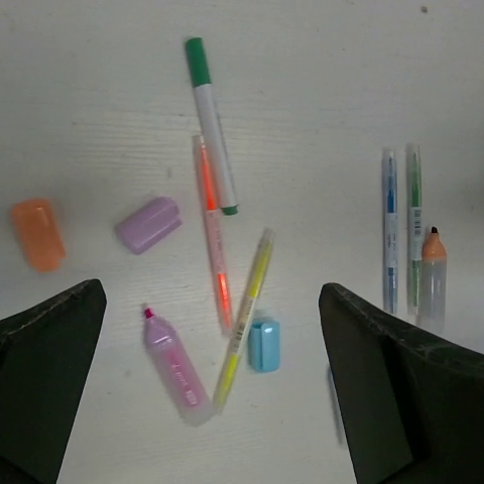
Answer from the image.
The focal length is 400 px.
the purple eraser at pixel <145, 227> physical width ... 2.4 cm
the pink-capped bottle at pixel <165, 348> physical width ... 2.4 cm
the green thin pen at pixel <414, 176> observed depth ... 34.5 cm
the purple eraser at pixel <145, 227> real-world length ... 4.3 cm
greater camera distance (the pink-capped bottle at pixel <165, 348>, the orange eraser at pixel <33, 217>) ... The pink-capped bottle
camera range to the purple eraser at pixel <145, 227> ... 26.5 cm
